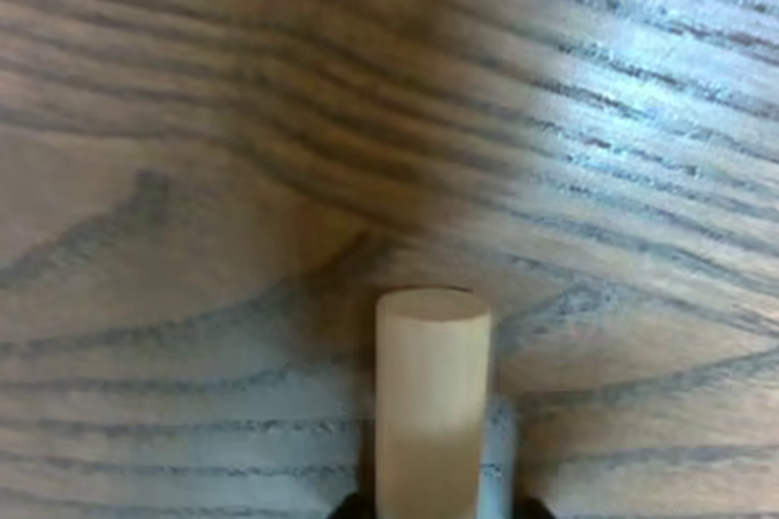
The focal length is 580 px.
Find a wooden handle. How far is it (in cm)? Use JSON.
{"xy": [434, 320], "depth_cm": 7.4}
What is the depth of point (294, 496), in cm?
9.9
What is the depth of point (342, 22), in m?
0.073
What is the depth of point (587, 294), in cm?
8.6
